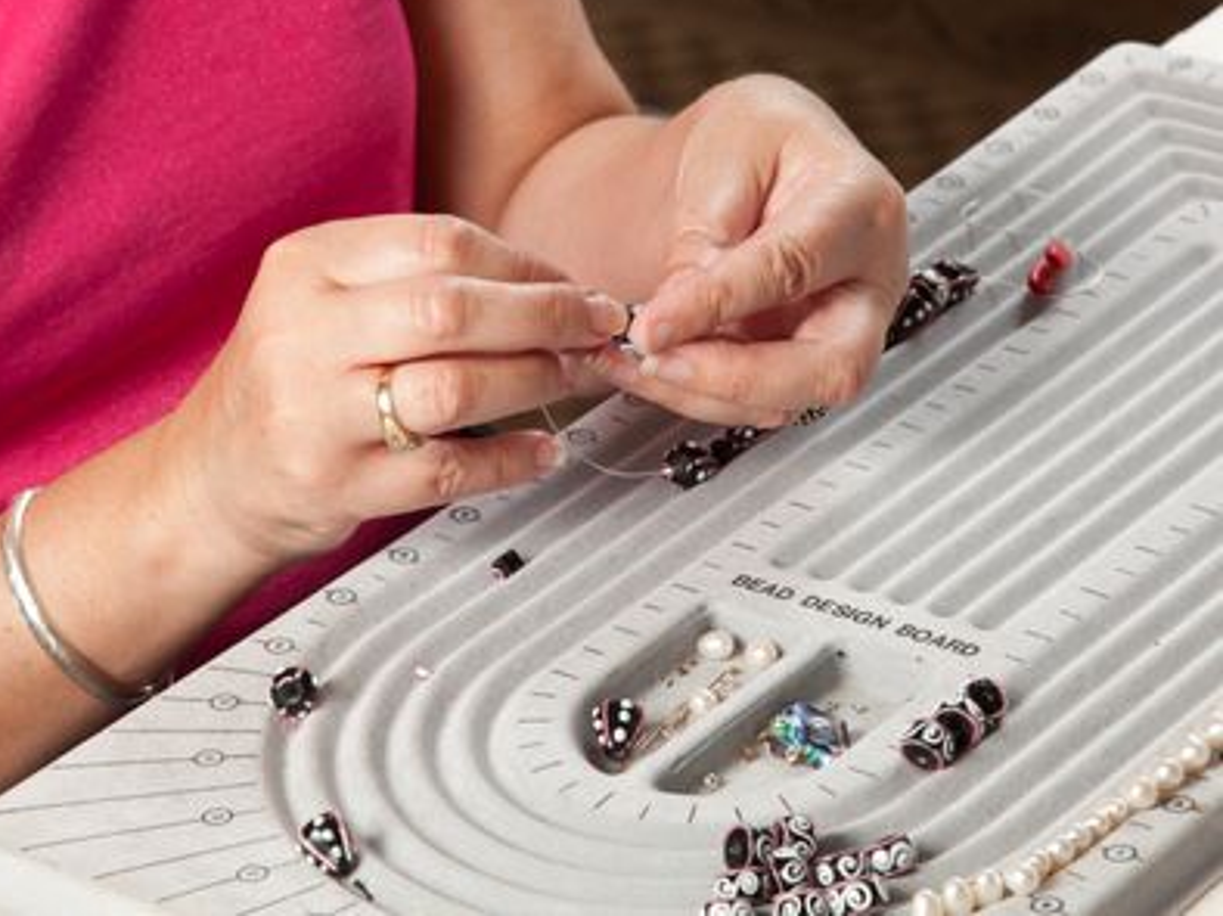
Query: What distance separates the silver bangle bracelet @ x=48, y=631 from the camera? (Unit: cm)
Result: Depth: 125.0 cm.
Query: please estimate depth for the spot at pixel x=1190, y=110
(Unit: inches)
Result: The camera is 53.5 in from the spot at pixel x=1190, y=110.
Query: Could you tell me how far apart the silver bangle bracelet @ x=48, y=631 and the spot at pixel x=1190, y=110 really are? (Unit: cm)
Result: Around 39.1 cm, point to point.
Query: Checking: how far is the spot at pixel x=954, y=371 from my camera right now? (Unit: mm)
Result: Approximately 1267 mm.
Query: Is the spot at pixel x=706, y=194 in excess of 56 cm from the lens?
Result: yes
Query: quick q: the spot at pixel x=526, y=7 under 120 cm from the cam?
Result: no
